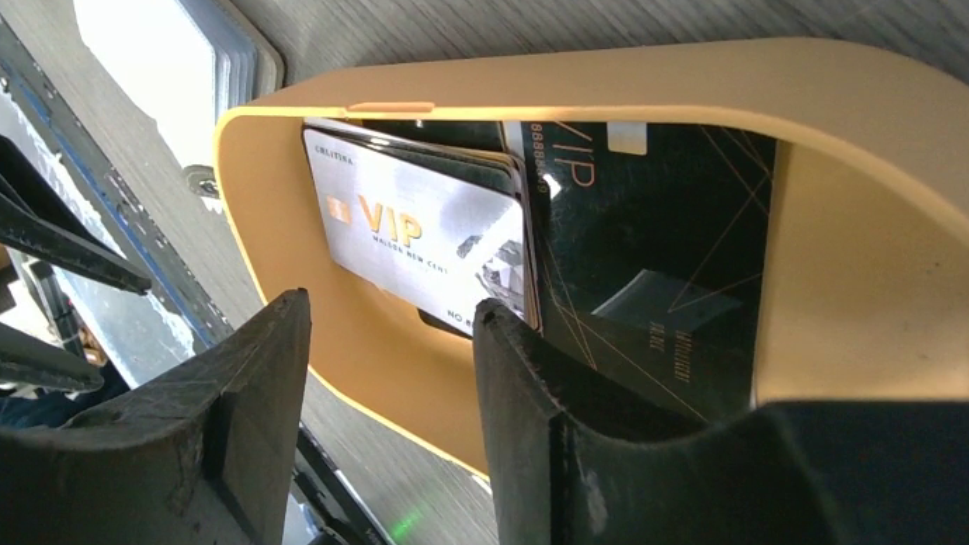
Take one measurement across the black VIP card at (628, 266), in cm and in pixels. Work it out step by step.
True size ≈ 4.8 cm
Endpoints: (537, 259), (761, 278)
Apparent size = √((761 - 537)² + (278 - 259)²) = 225 px
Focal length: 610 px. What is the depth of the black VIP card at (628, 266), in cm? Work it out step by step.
Depth = focal length · true size / apparent size = 610 · 4.8 / 225 = 13.0 cm
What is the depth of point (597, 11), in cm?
12.3
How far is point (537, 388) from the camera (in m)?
0.089
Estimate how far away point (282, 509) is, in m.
0.119
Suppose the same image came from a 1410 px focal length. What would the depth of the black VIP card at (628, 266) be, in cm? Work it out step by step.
Depth = focal length · true size / apparent size = 1410 · 4.8 / 225 = 30.1 cm
